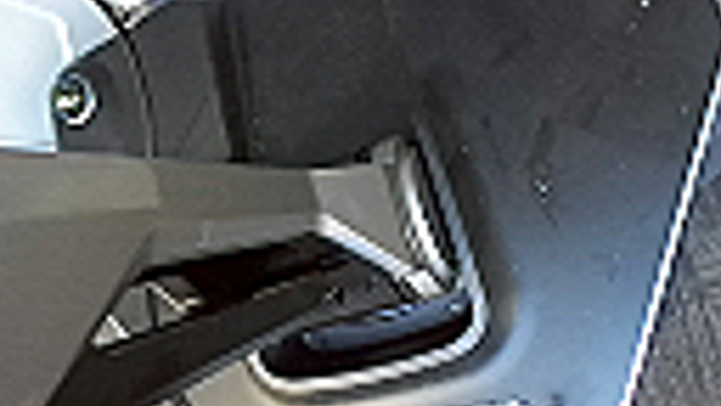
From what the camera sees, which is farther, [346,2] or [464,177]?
[346,2]

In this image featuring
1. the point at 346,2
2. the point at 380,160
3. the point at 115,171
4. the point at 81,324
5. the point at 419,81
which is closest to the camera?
the point at 81,324

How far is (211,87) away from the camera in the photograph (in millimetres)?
511

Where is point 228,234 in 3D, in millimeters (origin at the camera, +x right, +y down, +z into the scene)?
(-52, 12, 198)

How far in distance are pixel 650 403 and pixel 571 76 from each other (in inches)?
18.19

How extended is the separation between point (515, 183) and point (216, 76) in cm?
31.9

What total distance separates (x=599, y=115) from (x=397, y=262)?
203mm

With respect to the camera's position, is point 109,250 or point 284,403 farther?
point 284,403

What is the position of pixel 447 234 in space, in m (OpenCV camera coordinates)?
(0.067, 0.024, 0.369)

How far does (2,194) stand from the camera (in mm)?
117

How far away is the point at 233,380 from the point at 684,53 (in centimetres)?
46.4

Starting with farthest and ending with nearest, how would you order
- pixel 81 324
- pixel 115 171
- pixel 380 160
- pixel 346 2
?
pixel 346 2, pixel 380 160, pixel 115 171, pixel 81 324

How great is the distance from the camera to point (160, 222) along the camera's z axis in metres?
0.16

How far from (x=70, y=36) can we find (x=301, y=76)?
42.7 cm

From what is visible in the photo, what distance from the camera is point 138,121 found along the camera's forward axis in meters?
0.54

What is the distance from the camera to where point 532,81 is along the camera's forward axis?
391mm

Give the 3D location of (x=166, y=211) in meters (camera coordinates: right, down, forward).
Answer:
(-0.062, 0.003, 0.162)

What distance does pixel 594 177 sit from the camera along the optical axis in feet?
1.20

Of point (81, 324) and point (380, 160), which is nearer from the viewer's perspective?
point (81, 324)

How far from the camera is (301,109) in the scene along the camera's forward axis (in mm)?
502

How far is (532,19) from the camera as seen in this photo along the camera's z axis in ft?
1.30

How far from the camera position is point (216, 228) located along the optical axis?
0.19m

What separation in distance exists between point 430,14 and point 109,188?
1.158 ft
